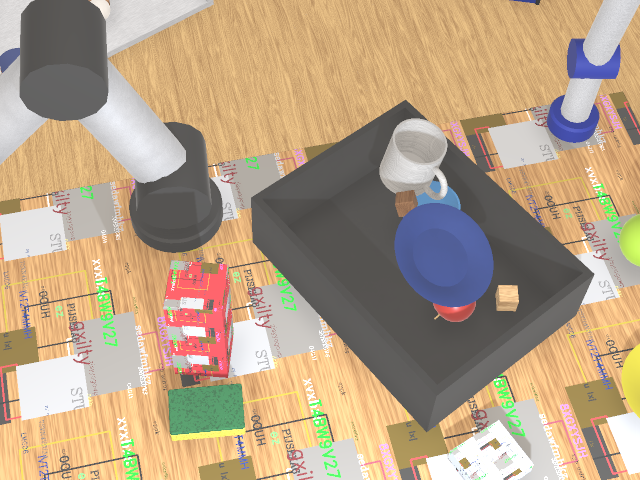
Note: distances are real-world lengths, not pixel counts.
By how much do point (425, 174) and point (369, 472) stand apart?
17.00 inches

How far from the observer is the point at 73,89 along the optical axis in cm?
138.7

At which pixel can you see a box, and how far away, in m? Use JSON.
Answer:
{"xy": [199, 318], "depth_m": 1.457}

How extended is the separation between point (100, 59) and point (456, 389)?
0.634 m

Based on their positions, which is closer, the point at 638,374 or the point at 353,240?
the point at 638,374

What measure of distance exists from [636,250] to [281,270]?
0.531 metres

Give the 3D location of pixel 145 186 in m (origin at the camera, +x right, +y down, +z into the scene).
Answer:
(-0.249, -0.076, 1.602)

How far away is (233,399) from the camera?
1.554 metres

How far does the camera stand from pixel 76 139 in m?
2.645

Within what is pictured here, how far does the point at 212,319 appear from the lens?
145.7cm

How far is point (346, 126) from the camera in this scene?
8.823 ft

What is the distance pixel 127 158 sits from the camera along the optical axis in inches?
60.96

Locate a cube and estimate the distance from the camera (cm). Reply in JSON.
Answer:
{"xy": [507, 298], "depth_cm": 164.9}

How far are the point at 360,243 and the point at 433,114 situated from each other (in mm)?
1058

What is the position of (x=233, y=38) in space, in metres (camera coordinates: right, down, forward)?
(-0.218, -0.508, 2.832)

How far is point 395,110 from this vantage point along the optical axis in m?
1.721

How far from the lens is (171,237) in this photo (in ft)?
5.531

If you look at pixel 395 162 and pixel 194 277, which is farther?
pixel 395 162

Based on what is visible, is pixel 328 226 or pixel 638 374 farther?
pixel 328 226
